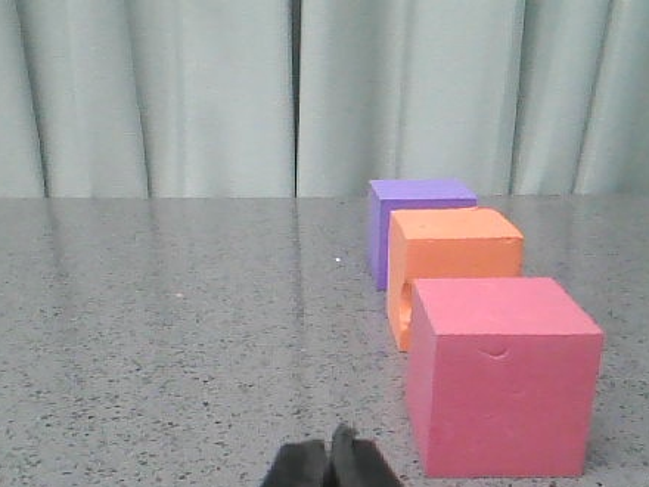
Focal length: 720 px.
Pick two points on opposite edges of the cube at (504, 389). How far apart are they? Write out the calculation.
Physical size: about 8.1 cm
Endpoints: (504, 278), (504, 475)
Size in pixels = 475 - 278 = 197 px
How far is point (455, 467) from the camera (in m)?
0.272
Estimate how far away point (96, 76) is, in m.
0.657
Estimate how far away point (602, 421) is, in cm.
31.3
